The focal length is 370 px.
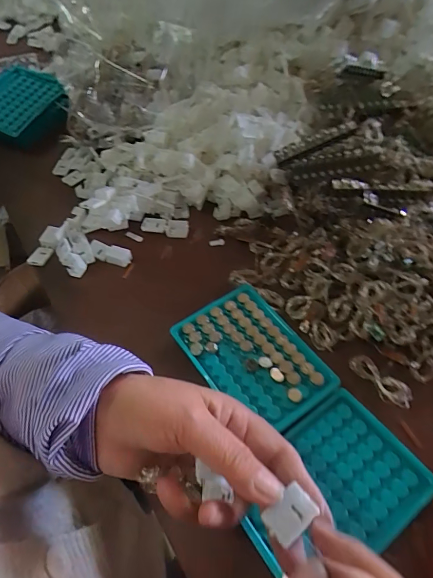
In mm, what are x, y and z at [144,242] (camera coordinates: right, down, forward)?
(-88, -57, 446)

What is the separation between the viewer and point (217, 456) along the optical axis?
0.202 meters

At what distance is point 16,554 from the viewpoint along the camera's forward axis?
22.4 cm

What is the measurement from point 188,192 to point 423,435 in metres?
0.353

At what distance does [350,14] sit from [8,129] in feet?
1.724

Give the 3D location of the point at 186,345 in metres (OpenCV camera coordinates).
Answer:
(-0.028, 0.053, 0.339)

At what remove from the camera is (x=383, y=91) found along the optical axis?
1.573 ft

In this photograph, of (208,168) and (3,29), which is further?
(3,29)

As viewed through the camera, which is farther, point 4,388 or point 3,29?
point 3,29

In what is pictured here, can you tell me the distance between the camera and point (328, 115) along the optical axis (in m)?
0.509

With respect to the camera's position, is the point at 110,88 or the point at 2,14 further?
the point at 2,14

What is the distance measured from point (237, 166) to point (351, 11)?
0.308 meters

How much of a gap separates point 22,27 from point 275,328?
0.980 meters

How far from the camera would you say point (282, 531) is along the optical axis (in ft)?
0.630

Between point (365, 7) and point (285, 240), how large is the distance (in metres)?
0.379

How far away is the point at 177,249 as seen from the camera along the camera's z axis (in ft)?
1.438

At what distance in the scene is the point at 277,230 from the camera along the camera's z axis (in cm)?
44.0

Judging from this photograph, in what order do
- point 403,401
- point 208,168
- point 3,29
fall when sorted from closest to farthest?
point 403,401, point 208,168, point 3,29

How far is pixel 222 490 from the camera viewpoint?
0.714ft

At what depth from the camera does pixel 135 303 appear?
15.81 inches

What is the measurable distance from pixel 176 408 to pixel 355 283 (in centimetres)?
23.6

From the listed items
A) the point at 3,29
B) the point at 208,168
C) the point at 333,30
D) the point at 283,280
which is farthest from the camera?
the point at 3,29

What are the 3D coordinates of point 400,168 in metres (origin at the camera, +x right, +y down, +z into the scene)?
(0.213, -0.140, 0.429)
